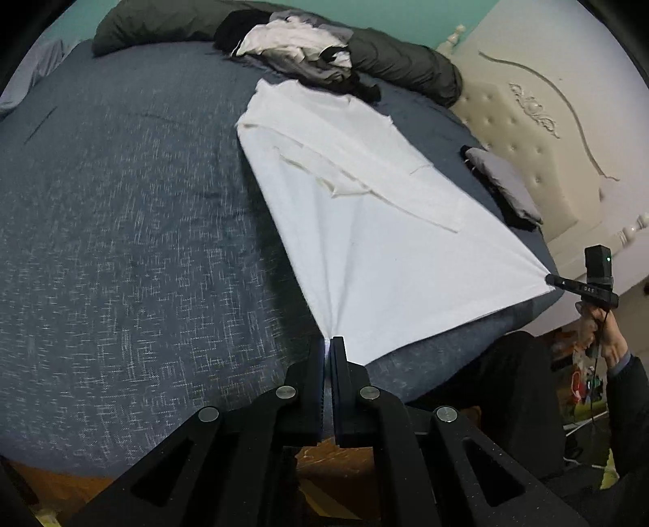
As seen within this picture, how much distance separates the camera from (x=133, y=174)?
260 millimetres

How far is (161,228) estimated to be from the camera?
255 mm

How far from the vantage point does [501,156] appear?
878mm

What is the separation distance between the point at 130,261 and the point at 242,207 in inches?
6.50

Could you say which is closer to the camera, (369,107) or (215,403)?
(215,403)

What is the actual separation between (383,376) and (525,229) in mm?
885

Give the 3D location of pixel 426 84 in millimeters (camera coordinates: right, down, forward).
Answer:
(512, -985, 921)

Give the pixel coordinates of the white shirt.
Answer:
(365, 243)

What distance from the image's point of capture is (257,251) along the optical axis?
0.975 ft

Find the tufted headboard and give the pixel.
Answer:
(527, 134)

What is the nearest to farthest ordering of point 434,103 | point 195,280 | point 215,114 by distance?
1. point 195,280
2. point 215,114
3. point 434,103

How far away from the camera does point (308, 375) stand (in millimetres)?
91

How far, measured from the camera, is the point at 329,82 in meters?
0.620

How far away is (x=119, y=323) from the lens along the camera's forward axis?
191 mm

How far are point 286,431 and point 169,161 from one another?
390mm

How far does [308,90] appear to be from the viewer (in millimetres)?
539

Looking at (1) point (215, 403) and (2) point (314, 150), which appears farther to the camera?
(2) point (314, 150)

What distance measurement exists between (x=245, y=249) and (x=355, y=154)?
0.301 m

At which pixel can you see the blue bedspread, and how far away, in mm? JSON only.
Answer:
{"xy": [122, 243], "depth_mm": 224}

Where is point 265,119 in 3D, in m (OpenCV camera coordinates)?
(-0.117, -0.304, 0.405)
